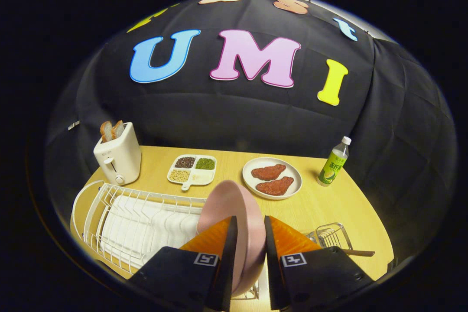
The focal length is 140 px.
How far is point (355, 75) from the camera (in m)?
0.48
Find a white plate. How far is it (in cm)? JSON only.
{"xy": [263, 161], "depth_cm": 50.3}
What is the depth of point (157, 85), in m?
0.36
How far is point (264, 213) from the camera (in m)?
0.34
